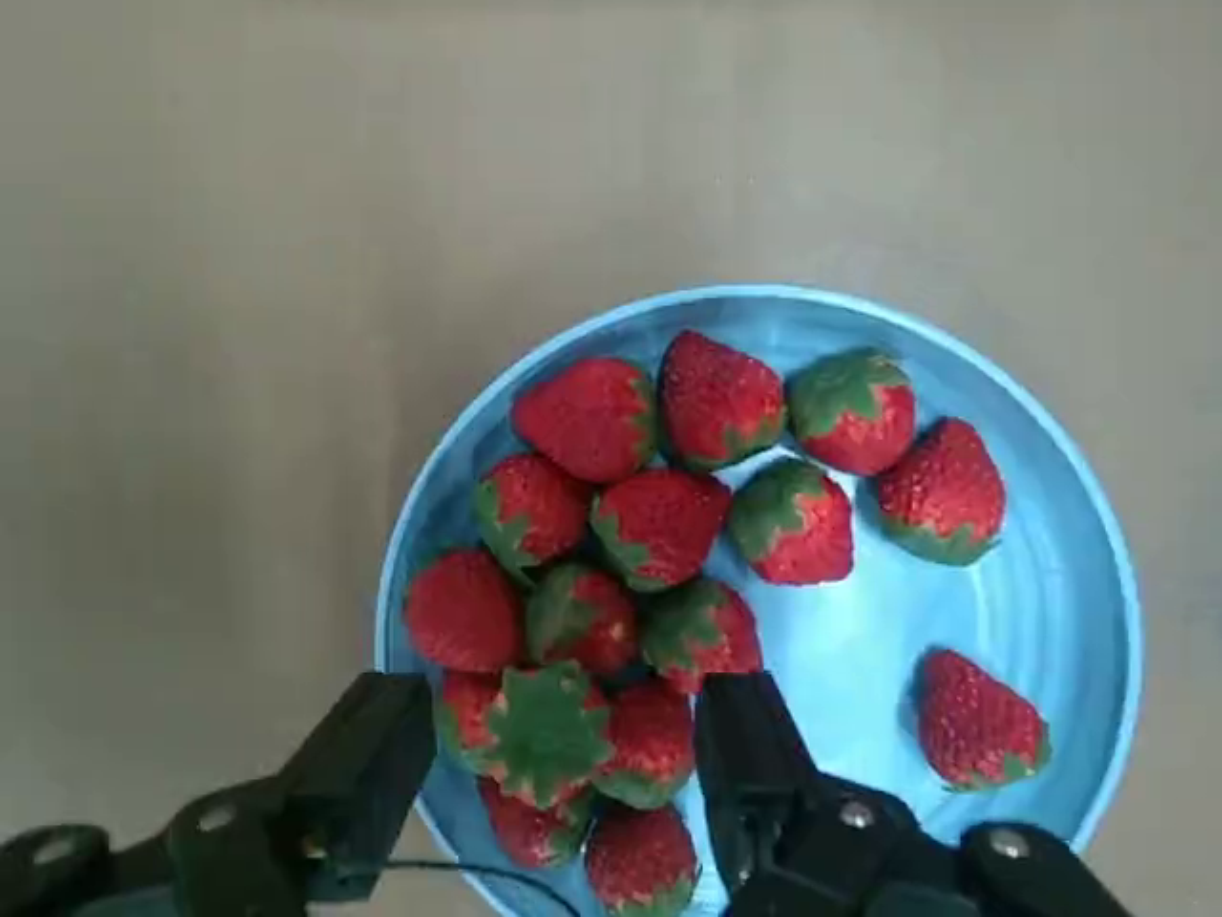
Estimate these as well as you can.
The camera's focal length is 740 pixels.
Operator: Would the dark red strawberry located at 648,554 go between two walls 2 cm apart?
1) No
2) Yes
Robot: 1
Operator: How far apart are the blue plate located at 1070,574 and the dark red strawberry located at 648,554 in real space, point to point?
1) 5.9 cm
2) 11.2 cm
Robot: 2
